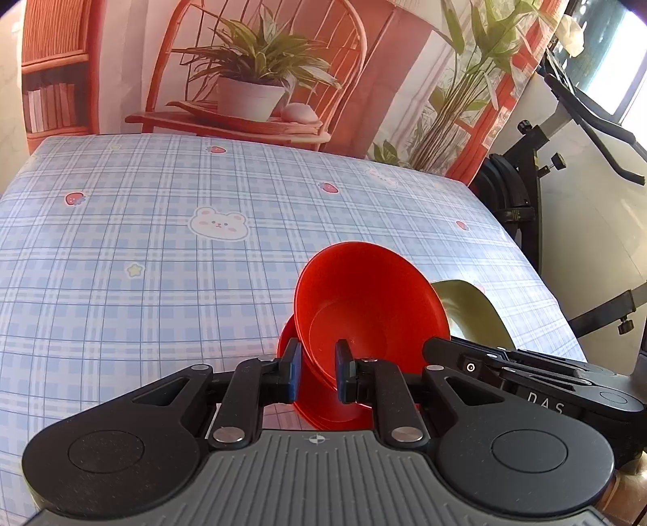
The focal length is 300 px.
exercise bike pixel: (531, 145)
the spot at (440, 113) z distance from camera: 62.5cm
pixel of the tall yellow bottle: Not in this picture
